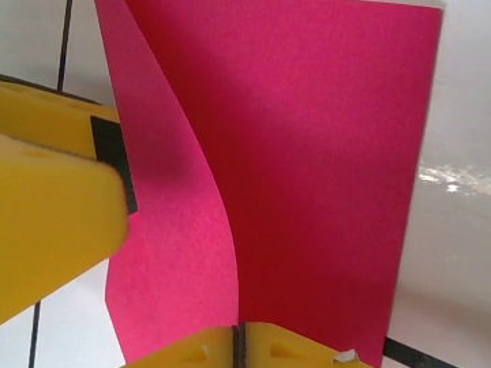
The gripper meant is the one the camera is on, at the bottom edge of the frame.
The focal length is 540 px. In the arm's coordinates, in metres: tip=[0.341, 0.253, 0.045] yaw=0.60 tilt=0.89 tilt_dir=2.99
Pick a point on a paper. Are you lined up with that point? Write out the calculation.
Paper: at (273, 111)
Spot straight below the gripper: (333, 328)
Error right in the image ≈ -0.010 m
Error up in the image ≈ 0.047 m
Image right, in the arm's axes = (cos(yaw), sin(yaw)) = (cos(0.60), sin(0.60)) = (0.825, 0.565)
Image up, in the arm's axes = (-sin(yaw), cos(yaw)) = (-0.565, 0.825)
Move = error right × image right + error up × image up = -0.010 × (0.825, 0.565) + 0.047 × (-0.565, 0.825) = (-0.035, 0.033) m
New position = tip + move = (0.341, 0.253) + (-0.035, 0.033) = (0.306, 0.286) m
Length of the move = √((-0.035)² + 0.033²) = 0.048 m
Lined up (within 0.02 m)? 0.048 ≥ 0.02, so no
